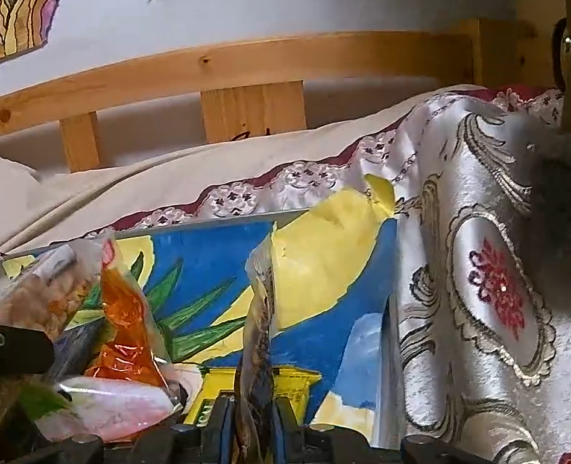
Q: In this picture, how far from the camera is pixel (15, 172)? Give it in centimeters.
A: about 48.8 cm
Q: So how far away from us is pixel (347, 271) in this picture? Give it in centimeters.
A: about 26.9 cm
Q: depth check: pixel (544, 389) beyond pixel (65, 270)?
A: no
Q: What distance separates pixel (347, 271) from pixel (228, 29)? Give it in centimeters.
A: about 41.3 cm
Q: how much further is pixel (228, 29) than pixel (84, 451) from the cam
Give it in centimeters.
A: about 47.0 cm
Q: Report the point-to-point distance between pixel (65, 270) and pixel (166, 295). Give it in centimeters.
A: about 10.6 cm
